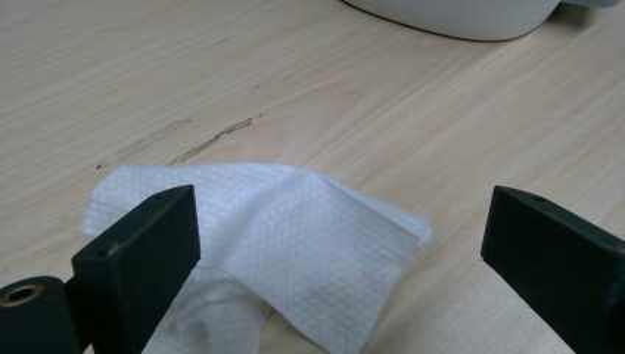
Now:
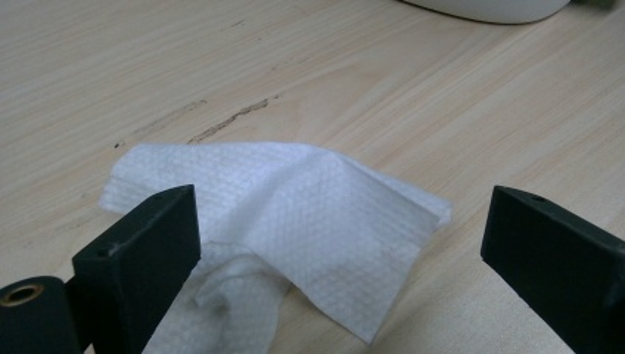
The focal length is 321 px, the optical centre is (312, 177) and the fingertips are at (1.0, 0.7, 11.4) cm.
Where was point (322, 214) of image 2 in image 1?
[303, 236]
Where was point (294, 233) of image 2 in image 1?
[275, 256]
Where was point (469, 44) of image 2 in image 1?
[450, 61]
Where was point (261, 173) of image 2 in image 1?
[243, 194]
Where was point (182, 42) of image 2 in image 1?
[167, 60]
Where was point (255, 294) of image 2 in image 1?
[236, 319]
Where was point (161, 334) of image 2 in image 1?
out of view
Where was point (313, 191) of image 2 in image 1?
[294, 212]
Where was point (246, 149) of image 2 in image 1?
[228, 171]
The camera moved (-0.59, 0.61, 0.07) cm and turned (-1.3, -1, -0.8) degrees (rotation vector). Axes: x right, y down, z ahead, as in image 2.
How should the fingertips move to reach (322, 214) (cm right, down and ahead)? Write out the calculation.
Same point in image 1: (303, 236)
Lens distortion: small
With the camera's turn undone = (303, 236) rotated by (1.3, 1, 0.8) degrees = (308, 228)
Parallax in x = 308 - 322 = -14 px
Pixels from centre = 308 - 312 = -4 px
Depth = (focal length * move right - pixels from centre * move ahead) / parallax = (321 * (-0.59) - (-4) * 0.07) / (-14) = (-189.39 - (-0.28)) / (-14) = -189.11 / (-14) = 13.5 cm
Right of the camera = (x - centre x) * depth / focal length = (322 - 312) * 13.5 / 321 = 0.4 cm
Down from the camera = (y - centre y) * depth / focal length = (214 - 177) * 13.5 / 321 = 1.6 cm
Offset = (right, down, depth) - fingertips = (0.4, 1.6, 13.5) - (1.0, 0.7, 11.4) = (-0.6, 0.9, 2.1) cm
Between the fingers? no
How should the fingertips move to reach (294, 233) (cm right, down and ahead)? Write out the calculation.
Same point in image 1: (275, 256)
Lens distortion: small
With the camera's turn undone = (275, 256) rotated by (1.3, 1, 0.8) degrees = (280, 248)
Parallax in y = 248 - 233 = 15 px
Pixels from centre = 248 - 177 = 71 px
Depth = (focal length * move down - pixels from centre * move ahead) / parallax = (321 * 0.61 - 71 * 0.07) / 15 = (195.81 - 4.97) / 15 = 190.84 / 15 = 12.7 cm
Right of the camera = (x - centre x) * depth / focal length = (294 - 312) * 12.7 / 321 = -0.7 cm
Down from the camera = (y - centre y) * depth / focal length = (233 - 177) * 12.7 / 321 = 2.2 cm
Offset = (right, down, depth) - fingertips = (-0.7, 2.2, 12.7) - (1.0, 0.7, 11.4) = (-1.7, 1.5, 1.3) cm
Between the fingers? no
